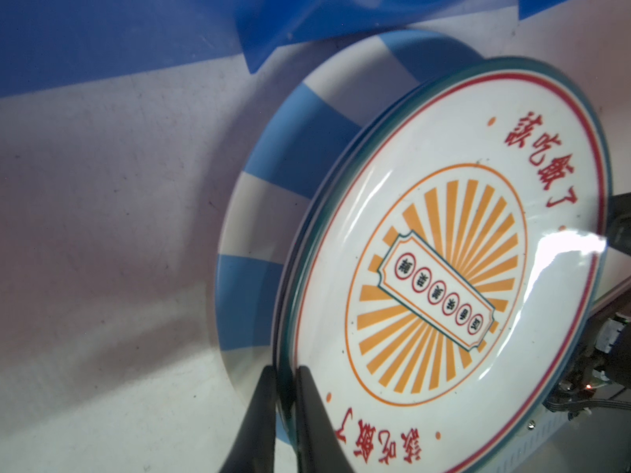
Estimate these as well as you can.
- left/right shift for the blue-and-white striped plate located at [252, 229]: 0.011 m to the left
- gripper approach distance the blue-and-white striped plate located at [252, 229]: 0.026 m
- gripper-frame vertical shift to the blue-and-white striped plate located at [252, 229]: 0.045 m up
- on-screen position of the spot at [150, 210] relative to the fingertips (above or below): above
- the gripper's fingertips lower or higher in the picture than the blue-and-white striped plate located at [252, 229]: lower
